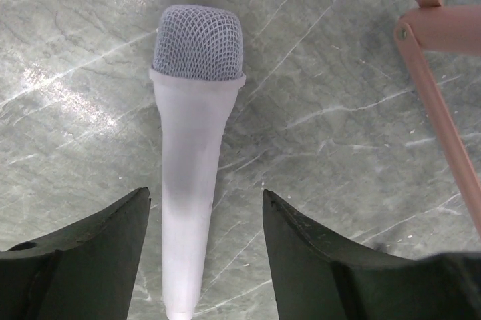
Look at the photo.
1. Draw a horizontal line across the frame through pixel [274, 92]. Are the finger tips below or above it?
Below.
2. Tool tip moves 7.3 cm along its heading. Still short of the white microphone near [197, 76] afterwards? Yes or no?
No.
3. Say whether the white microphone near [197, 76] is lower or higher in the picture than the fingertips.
Higher.
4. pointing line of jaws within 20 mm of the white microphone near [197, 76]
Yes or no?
No.
